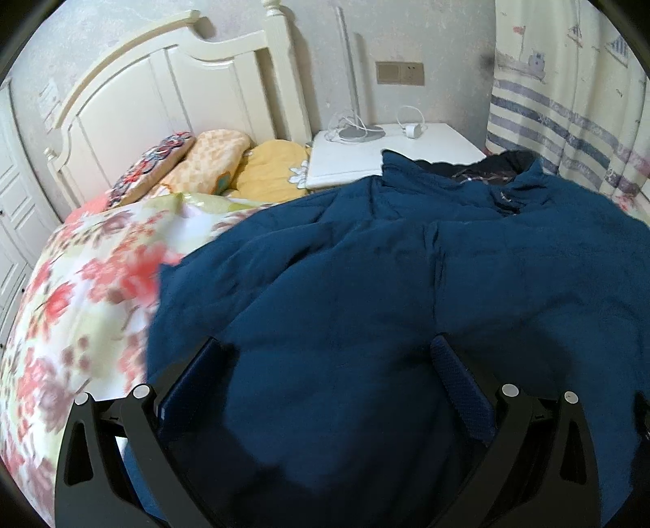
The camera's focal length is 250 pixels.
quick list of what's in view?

A blue jacket, a bed with floral bedding and pillows, a white headboard, a nightstand with a cable on it, a curtain, a wall outlet and black gripper fingers.

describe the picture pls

A gripper camera in a bedroom looks at a dark blue padded jacket up close, with a bed and nightstand behind it.

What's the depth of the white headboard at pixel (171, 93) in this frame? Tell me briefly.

The camera is 63.0 cm from the white headboard at pixel (171, 93).

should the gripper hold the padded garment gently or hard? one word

Gently

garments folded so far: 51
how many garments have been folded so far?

51 garments

